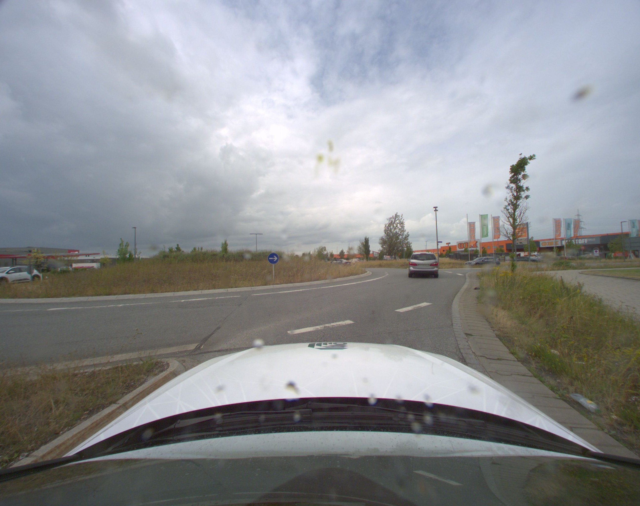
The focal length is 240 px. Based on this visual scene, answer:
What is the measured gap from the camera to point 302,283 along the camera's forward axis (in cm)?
1208

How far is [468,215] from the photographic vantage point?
149ft

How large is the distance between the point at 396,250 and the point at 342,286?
151 ft

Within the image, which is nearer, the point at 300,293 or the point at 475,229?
the point at 300,293

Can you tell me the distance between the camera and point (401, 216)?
169 feet

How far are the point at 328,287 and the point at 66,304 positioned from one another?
9390 mm

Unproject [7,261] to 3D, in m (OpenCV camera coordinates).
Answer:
(-101.72, 3.21, 76.84)

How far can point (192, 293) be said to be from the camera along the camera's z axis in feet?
31.7

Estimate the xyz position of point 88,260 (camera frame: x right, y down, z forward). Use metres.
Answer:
(-73.17, 2.76, 74.31)

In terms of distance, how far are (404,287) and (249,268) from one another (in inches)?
360

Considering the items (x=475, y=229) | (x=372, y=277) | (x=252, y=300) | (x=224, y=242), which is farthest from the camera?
(x=475, y=229)

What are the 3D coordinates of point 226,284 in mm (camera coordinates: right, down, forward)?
(-4983, 1639, 12145)

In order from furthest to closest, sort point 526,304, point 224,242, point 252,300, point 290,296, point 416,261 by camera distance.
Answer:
1. point 224,242
2. point 416,261
3. point 290,296
4. point 252,300
5. point 526,304

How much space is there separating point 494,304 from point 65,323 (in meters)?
10.1

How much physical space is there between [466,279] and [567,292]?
7.13 meters

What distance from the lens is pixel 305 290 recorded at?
9.86 m

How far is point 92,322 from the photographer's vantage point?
5.76 meters

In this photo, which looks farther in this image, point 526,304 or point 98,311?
point 98,311

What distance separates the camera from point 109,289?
9900mm

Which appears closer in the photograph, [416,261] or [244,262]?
[416,261]

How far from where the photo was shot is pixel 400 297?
782 cm

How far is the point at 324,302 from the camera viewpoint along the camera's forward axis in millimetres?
7535

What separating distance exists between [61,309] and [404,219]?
51314 millimetres
